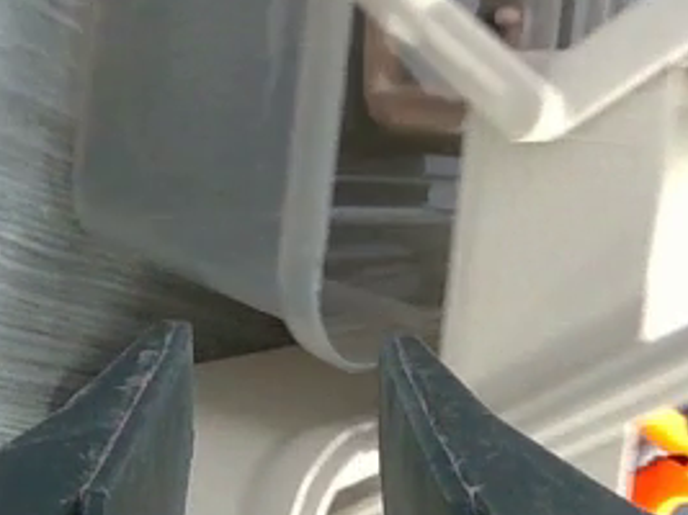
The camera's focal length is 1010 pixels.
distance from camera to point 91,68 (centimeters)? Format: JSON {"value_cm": 28.4}
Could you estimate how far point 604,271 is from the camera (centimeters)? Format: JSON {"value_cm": 19.4}
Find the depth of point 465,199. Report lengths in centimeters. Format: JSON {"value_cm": 20.9}
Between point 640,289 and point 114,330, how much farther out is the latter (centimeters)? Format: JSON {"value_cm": 11.7}
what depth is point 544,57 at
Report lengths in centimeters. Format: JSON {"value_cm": 19.5}
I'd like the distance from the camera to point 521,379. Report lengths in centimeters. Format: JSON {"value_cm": 20.0}
